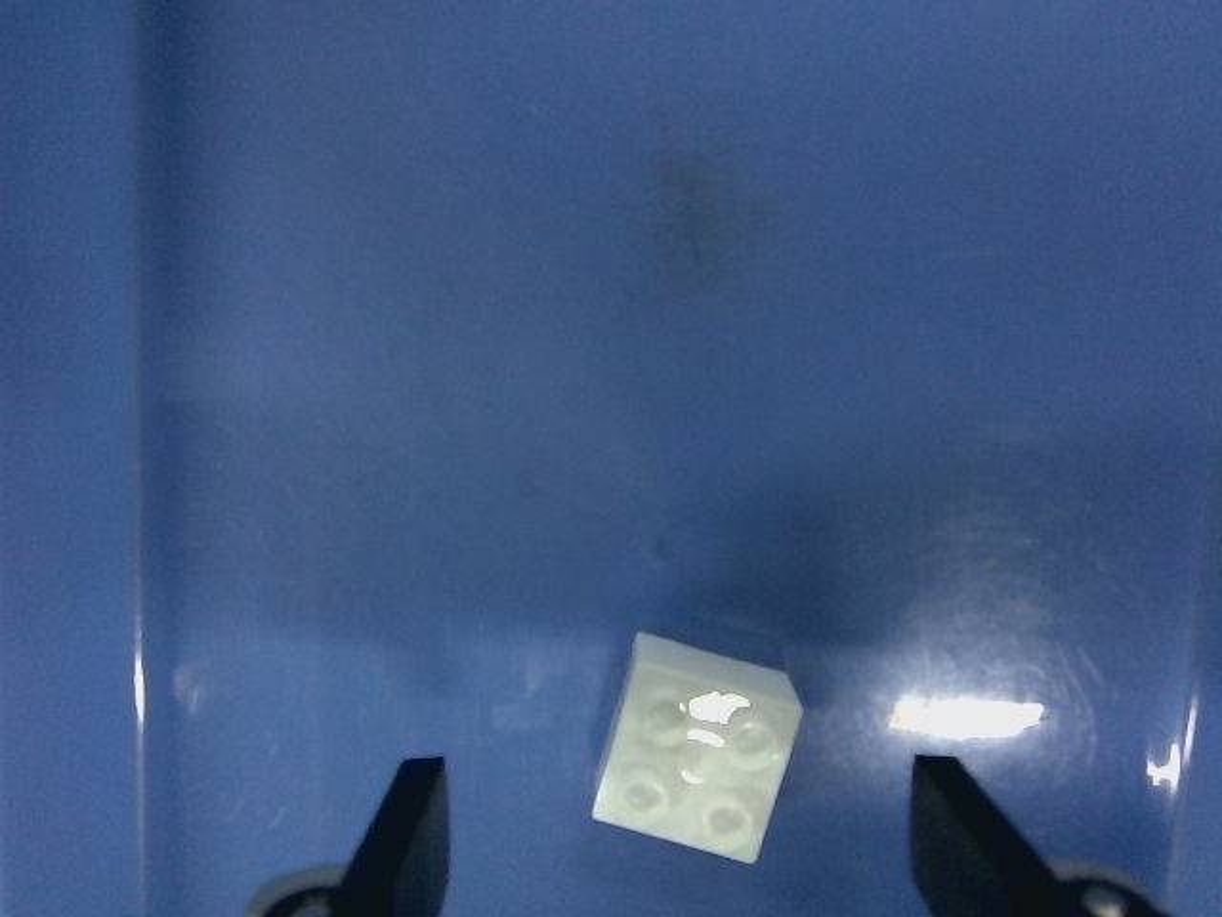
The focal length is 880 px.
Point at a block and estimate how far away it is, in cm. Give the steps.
Pixel: (707, 721)
Opposite edges: (672, 839), (723, 657)
Size in pixels = sqrt((723 - 672)**2 + (839 - 657)**2) = 189 px
True size ~ 3.6 cm
Depth = focal length * true size / size in pixels = 880 * 3.6 / 189 = 16.8 cm
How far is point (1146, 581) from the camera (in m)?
0.179
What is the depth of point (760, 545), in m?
0.182
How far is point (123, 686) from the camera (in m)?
0.179
